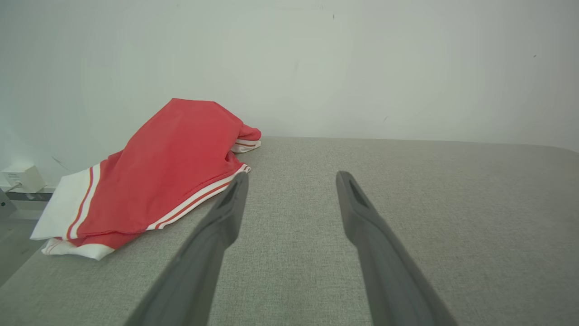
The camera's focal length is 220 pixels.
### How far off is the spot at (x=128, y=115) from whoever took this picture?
62.4 centimetres

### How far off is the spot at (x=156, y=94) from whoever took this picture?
59.6 centimetres

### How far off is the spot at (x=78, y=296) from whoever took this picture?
19.6 centimetres

